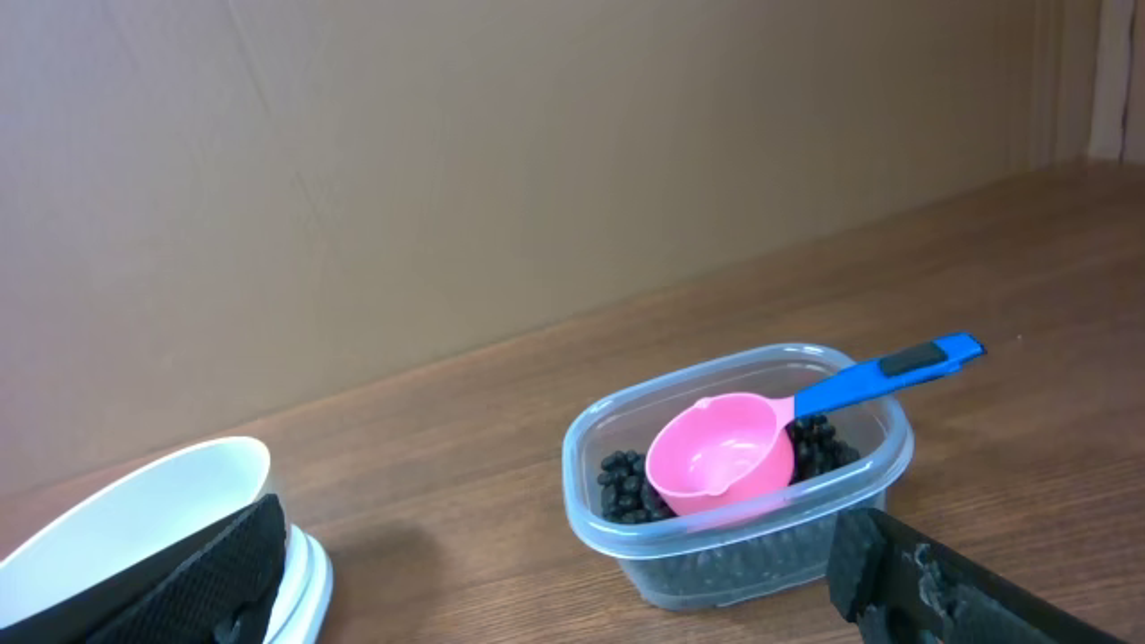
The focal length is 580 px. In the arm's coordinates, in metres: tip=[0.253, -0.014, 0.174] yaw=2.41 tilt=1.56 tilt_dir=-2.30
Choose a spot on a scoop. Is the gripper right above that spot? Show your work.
Scoop: at (721, 457)
Where the gripper would land: below the image
Offset right in the image ≈ 0.038 m
Offset up in the image ≈ 0.176 m
Image right, in the arm's axes = (cos(yaw), sin(yaw)) = (cos(2.41), sin(2.41)) = (-0.744, 0.668)
Image up, in the arm's axes = (-sin(yaw), cos(yaw)) = (-0.668, -0.744)
Move = offset right × image right + offset up × image up = 0.038 × (-0.744, 0.668) + 0.176 × (-0.668, -0.744) = (-0.146, -0.106) m
Goal = tip + move = (0.253, -0.014) + (-0.146, -0.106) = (0.107, -0.120) m
Length of the move = √((-0.146)² + (-0.106)²) = 0.180 m
Lined up (within 0.02 m)? 0.180 ≥ 0.02, so no
